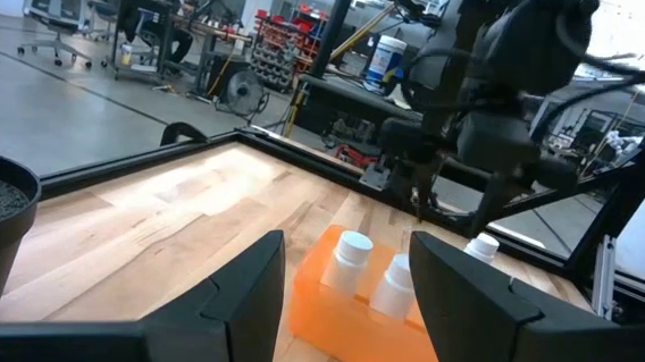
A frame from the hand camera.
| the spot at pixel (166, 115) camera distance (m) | 3.05 |
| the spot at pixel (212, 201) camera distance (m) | 0.51 |
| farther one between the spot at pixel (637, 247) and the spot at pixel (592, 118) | spot at pixel (592, 118) |
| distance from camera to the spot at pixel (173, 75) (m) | 3.66 |
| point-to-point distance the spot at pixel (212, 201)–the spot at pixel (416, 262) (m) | 0.44 |
